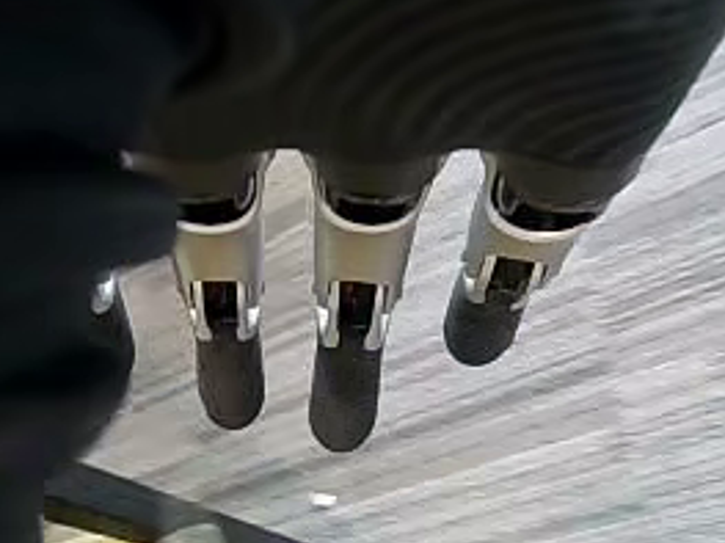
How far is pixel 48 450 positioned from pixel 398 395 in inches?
26.73

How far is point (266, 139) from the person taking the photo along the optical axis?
80mm

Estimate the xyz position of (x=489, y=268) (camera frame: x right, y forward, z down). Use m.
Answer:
(0.020, 0.141, 0.000)

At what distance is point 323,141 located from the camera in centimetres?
8.1

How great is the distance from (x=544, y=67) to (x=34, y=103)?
4.3cm

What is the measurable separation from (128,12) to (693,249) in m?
0.664

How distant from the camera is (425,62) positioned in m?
0.072

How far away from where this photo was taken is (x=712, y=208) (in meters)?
0.670

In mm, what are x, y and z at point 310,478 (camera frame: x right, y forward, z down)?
(-47, 730, 183)

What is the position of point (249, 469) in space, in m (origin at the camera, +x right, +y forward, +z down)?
(-0.107, 0.767, 0.185)

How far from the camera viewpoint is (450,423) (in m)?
0.688

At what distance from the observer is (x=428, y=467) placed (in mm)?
680

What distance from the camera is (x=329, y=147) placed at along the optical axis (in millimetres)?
82

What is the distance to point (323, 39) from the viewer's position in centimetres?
6.8

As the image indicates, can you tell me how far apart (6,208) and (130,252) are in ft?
0.037

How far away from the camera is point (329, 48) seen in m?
0.069
